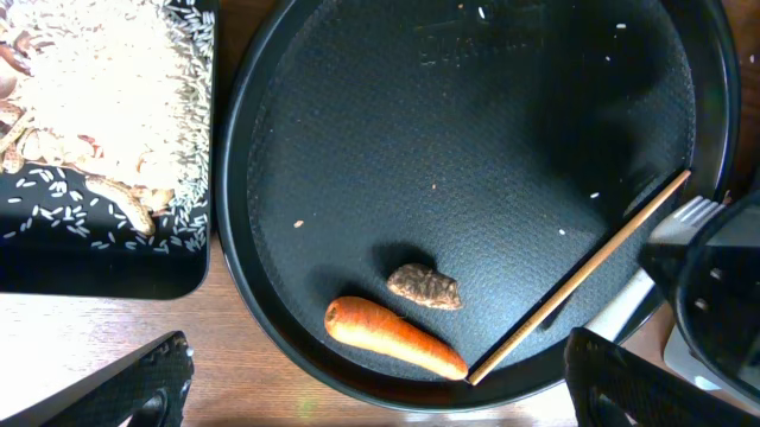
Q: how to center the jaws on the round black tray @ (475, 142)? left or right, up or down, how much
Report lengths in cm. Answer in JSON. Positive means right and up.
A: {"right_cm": 6.5, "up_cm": 0.0}
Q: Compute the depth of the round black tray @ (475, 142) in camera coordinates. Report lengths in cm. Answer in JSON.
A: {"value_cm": 26.3}
